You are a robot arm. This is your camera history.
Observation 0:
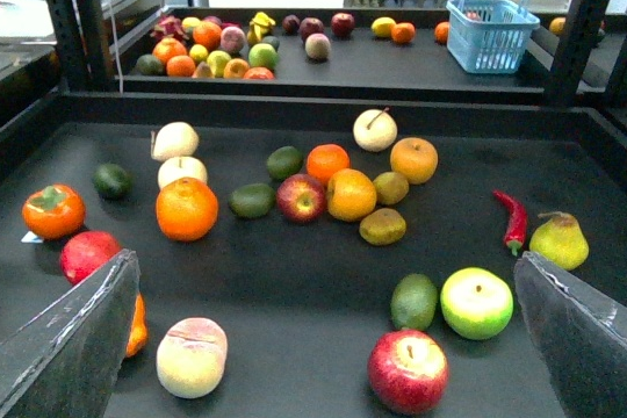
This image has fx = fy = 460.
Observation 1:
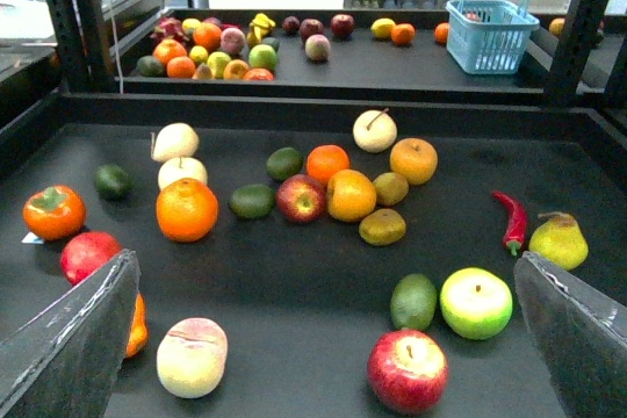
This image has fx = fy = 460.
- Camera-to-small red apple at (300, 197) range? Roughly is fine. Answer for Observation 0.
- About 75 centimeters
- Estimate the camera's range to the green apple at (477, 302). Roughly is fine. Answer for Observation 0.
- About 56 centimeters
